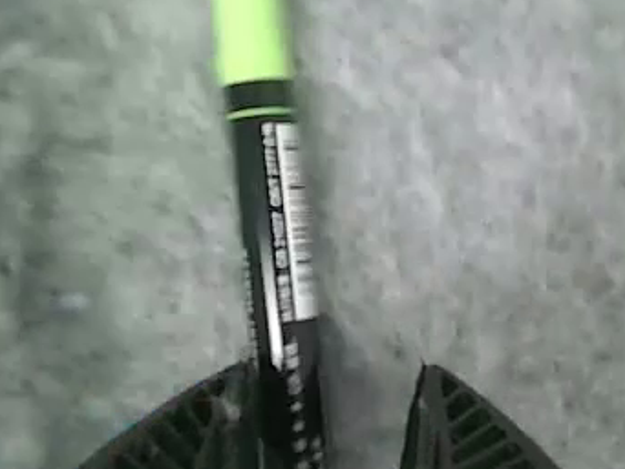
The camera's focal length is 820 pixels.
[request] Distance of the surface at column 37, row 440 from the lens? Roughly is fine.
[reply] Roughly 5 inches from the viewpoint.
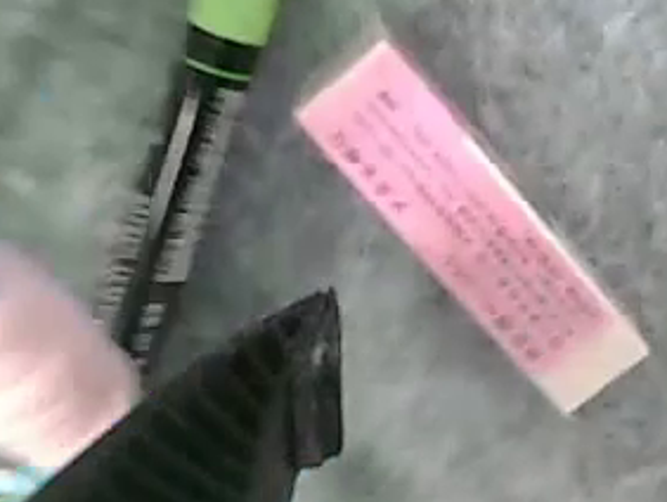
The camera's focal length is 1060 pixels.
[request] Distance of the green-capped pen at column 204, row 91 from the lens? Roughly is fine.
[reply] Roughly 6 inches from the viewpoint.
